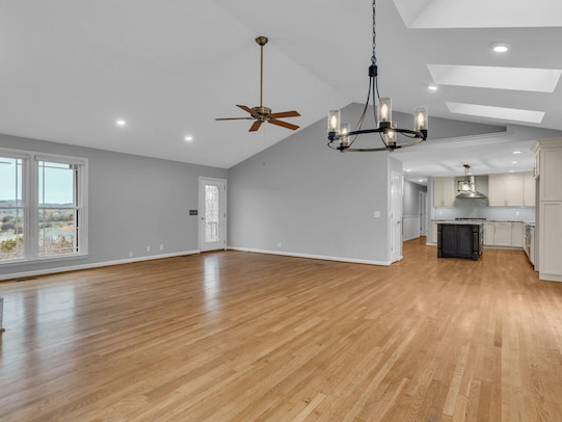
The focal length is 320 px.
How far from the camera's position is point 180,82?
524 centimetres

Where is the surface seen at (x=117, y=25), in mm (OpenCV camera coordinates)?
(-1829, -2089, 3702)

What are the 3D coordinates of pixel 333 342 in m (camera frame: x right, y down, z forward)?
(0.50, 1.22, 2.98)

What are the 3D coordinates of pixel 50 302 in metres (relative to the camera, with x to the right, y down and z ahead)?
(-3.03, 1.21, 4.39)

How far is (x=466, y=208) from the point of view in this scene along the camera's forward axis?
10630 mm

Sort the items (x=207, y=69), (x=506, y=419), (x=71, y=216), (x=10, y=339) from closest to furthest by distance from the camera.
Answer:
(x=506, y=419) → (x=10, y=339) → (x=207, y=69) → (x=71, y=216)

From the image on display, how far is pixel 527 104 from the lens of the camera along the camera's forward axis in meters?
4.03

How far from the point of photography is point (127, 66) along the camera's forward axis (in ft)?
14.8

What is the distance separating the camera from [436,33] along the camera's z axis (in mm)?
2837

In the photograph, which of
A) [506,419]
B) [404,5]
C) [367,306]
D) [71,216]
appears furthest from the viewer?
[71,216]

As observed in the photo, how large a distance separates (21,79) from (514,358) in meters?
6.37

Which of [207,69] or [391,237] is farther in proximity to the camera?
[391,237]

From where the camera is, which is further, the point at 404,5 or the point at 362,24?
the point at 362,24

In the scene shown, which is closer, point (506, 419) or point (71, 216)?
point (506, 419)

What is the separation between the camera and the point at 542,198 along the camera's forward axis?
206 inches

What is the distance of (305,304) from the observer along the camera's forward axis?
4.21 m

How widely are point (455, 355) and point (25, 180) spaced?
7.23 m

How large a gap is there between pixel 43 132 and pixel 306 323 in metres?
5.79

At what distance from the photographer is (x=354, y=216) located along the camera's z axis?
24.0ft

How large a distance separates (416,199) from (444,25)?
11836 mm

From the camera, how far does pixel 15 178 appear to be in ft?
19.7

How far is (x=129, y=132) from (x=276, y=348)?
5.47m

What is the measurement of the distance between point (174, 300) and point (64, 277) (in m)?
2.96
